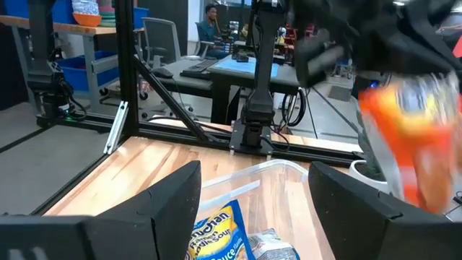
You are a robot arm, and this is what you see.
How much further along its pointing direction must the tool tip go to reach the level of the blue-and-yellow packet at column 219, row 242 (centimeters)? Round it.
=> 11 centimeters.
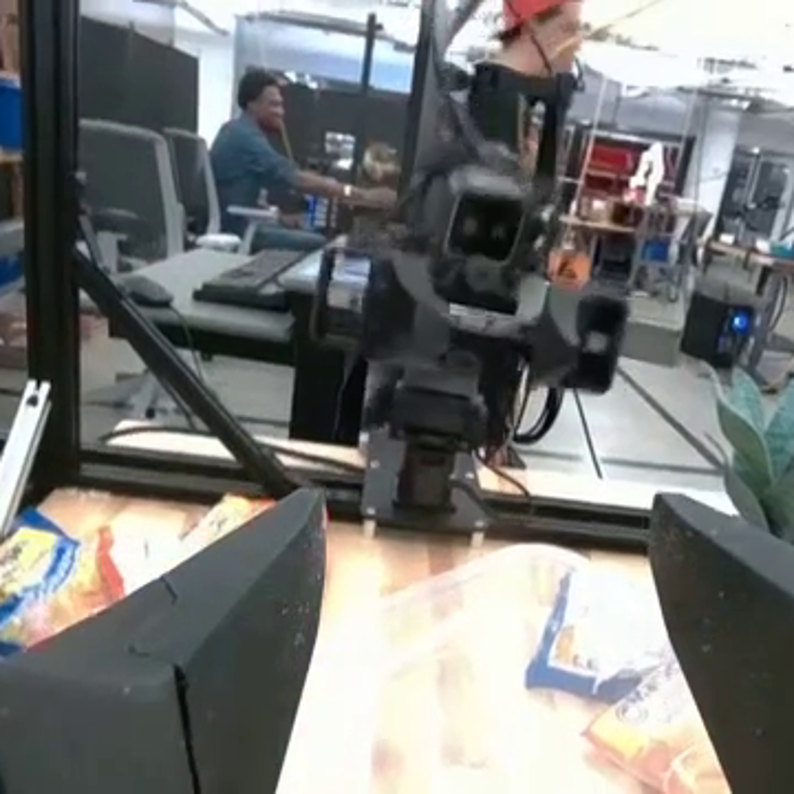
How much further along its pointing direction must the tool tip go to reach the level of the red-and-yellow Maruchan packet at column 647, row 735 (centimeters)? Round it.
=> 26 centimeters.
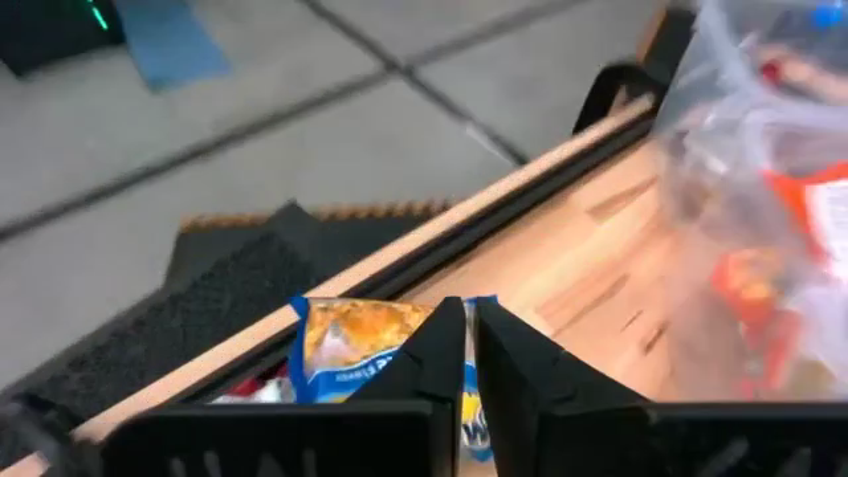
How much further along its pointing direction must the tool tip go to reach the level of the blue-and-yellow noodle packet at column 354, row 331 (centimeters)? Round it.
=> 15 centimeters.
